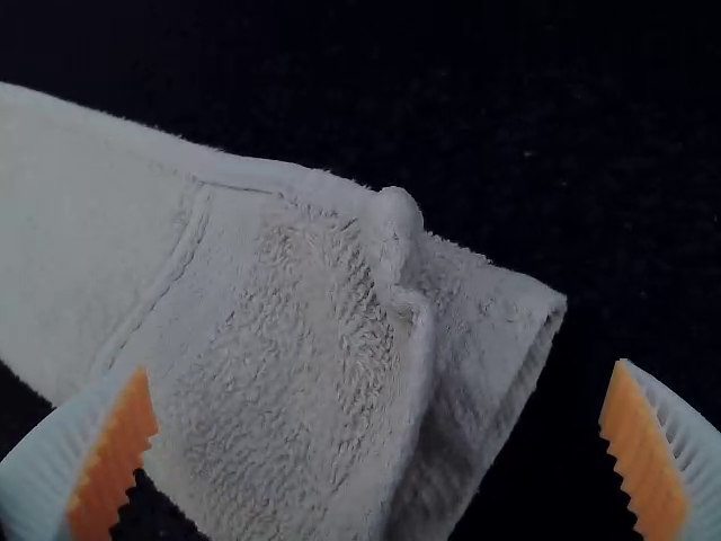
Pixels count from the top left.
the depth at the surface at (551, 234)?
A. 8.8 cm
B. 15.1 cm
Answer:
B.
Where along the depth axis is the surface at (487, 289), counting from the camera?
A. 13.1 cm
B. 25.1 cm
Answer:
A.
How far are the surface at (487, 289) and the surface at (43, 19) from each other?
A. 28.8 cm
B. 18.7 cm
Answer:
A.
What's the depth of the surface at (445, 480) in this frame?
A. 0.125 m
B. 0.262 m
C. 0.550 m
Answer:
A.
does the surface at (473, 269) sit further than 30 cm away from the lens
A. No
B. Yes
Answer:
A.
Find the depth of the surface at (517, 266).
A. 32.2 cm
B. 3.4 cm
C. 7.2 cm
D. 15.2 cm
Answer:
D.
